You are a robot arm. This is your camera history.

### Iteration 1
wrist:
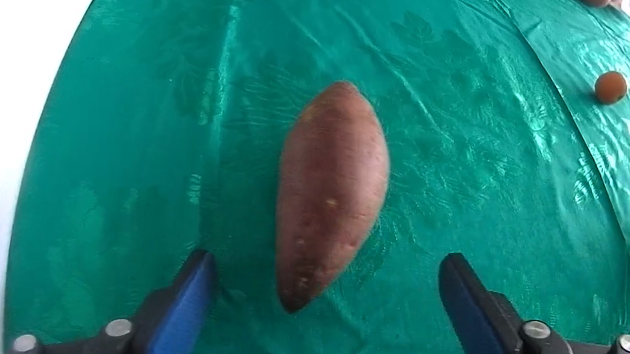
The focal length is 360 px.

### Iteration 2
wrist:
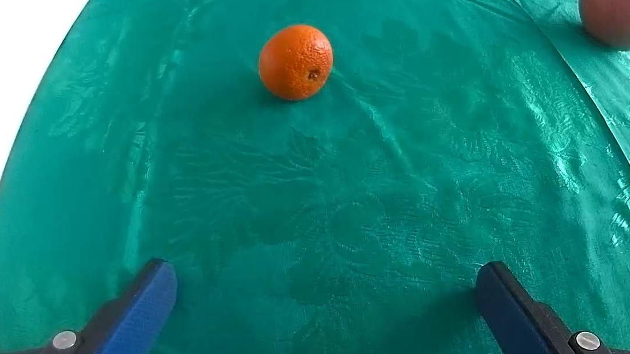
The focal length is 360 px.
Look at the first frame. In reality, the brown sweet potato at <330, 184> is 3.6 centimetres wide.
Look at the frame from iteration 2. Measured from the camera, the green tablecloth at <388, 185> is 13.4 centimetres away.
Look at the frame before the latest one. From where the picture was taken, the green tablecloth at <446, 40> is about 22.9 centimetres away.
